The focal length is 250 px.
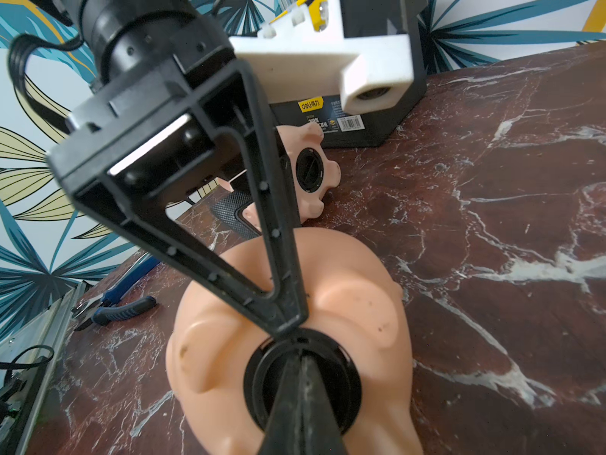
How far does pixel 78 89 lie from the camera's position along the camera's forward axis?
468mm

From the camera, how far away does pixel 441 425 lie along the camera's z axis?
12.8 centimetres

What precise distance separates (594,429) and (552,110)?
0.827 ft

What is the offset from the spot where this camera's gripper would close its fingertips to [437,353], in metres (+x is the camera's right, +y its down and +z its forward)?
(0.079, 0.019, 0.054)

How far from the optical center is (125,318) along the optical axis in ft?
1.12

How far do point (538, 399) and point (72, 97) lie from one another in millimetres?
707

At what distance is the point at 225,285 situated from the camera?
0.09 meters

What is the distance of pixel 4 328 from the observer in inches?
19.89

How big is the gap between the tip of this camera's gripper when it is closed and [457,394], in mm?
94

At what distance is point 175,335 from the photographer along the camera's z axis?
0.295 feet

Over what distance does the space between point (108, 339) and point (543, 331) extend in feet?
1.43

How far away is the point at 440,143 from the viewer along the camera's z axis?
0.947 ft

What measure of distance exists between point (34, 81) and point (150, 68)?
0.58 m

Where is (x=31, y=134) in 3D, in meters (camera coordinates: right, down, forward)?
(-0.493, -0.158, 0.452)

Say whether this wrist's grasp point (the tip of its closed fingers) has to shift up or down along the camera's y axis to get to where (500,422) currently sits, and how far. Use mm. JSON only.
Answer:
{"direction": "down", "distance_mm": 34}

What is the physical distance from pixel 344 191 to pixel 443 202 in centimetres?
11.5

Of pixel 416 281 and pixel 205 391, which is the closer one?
pixel 205 391

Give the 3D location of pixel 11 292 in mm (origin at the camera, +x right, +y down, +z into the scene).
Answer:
(-575, 120, 495)

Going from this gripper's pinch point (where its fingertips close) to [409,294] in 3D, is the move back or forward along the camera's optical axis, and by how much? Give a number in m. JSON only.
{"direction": "forward", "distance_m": 0.087}

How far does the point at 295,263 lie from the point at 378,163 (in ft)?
0.88

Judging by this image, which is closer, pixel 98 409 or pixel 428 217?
pixel 428 217

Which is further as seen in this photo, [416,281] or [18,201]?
[18,201]

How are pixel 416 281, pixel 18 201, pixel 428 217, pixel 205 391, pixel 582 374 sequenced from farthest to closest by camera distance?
pixel 18 201, pixel 428 217, pixel 416 281, pixel 582 374, pixel 205 391

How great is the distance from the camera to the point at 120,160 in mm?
71

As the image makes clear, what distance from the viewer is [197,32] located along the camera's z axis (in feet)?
0.28

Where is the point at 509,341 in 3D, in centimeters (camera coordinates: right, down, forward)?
(11.0, 5.7, 13.8)

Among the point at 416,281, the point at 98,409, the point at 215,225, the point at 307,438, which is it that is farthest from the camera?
the point at 215,225
